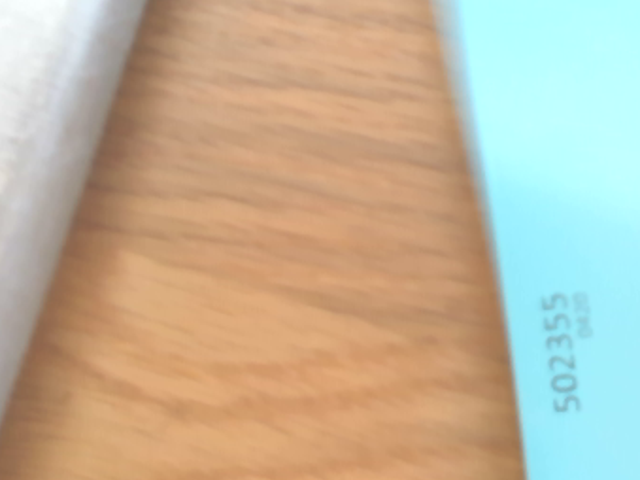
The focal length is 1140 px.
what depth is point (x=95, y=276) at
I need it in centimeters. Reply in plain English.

Measured from the camera, point (x=95, y=276) is 14.7 centimeters away.

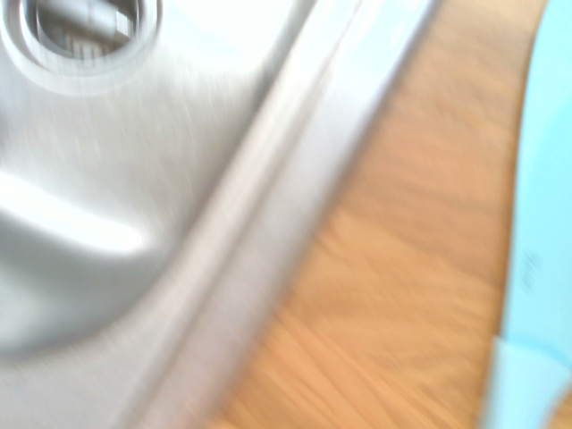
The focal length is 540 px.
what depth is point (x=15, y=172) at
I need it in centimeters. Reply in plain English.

Measured from the camera, point (x=15, y=172) is 21.5 centimeters away.

